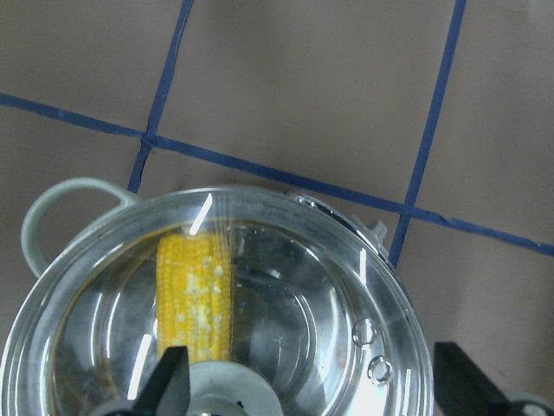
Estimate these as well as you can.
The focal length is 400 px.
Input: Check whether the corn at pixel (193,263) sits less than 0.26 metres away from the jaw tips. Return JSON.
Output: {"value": true}
